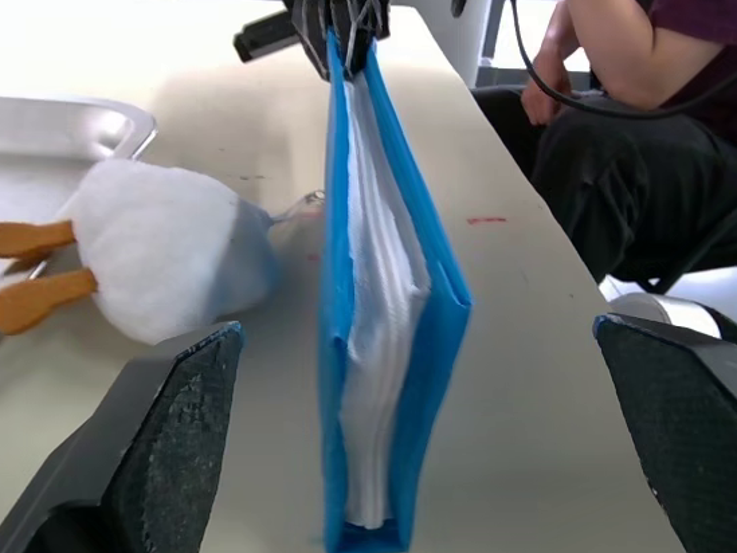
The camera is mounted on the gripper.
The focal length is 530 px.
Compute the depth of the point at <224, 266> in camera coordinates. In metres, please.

about 0.18 metres

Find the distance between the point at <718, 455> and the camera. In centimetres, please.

about 7 centimetres

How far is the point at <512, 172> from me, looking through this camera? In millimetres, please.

about 307 millimetres

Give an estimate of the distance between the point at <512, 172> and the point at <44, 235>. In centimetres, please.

about 24 centimetres

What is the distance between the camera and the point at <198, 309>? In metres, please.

about 0.17 metres

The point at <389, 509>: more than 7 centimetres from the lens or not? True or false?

true

